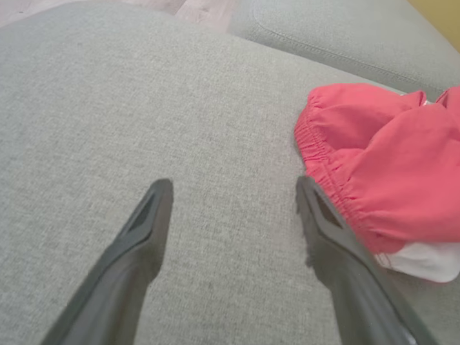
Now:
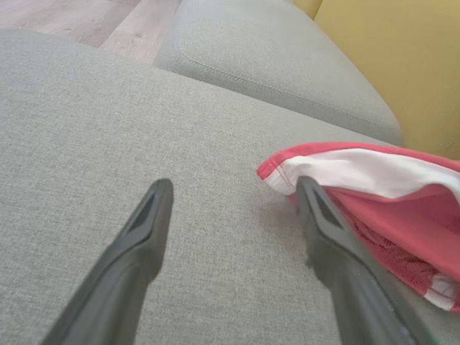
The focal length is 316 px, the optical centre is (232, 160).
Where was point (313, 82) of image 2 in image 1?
[397, 53]
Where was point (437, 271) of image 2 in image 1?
moved
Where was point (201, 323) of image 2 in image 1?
[302, 290]
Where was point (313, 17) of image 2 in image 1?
out of view
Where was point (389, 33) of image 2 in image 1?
out of view
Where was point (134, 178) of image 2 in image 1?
[227, 142]
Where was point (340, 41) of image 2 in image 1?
[425, 10]
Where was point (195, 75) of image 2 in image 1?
[270, 45]
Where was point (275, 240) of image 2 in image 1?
hidden
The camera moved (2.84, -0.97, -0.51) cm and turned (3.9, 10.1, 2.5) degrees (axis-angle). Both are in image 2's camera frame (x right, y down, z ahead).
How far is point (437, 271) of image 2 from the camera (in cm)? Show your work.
Match in image 1: it moved, so can't triangulate
Estimated depth ≈ 23.2 cm
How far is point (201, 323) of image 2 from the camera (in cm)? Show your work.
Match in image 1: (302, 290)
Lens distortion: small
Without the rotation = (302, 290) rotated by (-3.9, -10.1, -2.5) degrees = (252, 310)
Parallax in x = 252 - 201 = 51 px
Pixels from centre = 252 - 232 = 20 px
Depth = (focal length × move right - pixels from centre × move ahead) / parallax = (316 × 2.84 - 20 × (-0.51)) / 51 = (897.44 - (-10.2)) / 51 = 907.64 / 51 = 17.8 cm
